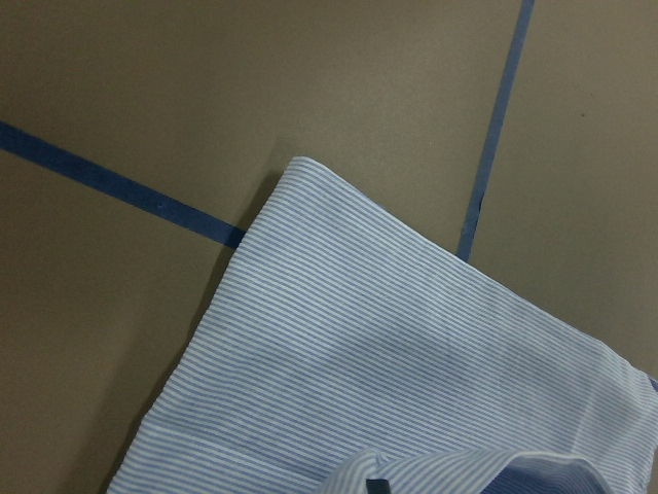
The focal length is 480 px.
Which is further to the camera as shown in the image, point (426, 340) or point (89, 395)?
point (426, 340)

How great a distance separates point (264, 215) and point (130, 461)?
114 millimetres

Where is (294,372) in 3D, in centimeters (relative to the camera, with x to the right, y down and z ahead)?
(-1.6, 5.5, 21.6)

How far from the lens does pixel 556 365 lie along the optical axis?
29.1 centimetres

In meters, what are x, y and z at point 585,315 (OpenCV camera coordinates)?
(0.173, 0.044, 0.323)

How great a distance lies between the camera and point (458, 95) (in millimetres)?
288

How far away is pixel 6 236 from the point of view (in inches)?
7.13

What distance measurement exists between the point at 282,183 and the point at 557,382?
0.207 m

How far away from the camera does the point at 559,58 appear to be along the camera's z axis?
334mm

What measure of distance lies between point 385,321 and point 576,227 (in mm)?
172

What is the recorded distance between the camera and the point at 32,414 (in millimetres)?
180

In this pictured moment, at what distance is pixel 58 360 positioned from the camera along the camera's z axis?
0.607 feet

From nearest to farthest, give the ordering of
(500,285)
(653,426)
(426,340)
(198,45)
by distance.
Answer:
(198,45) → (426,340) → (500,285) → (653,426)

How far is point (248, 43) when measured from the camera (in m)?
0.231

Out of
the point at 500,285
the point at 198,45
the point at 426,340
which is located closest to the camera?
the point at 198,45

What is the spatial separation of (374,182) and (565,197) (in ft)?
0.497

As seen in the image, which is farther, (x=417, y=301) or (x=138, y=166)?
(x=417, y=301)

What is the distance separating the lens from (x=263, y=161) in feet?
0.753

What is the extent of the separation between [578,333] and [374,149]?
176 millimetres

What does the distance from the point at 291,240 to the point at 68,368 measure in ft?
0.343

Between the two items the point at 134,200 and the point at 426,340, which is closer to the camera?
the point at 134,200

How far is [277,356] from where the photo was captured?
0.213m

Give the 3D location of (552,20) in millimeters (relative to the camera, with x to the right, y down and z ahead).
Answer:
(156, -161, 333)
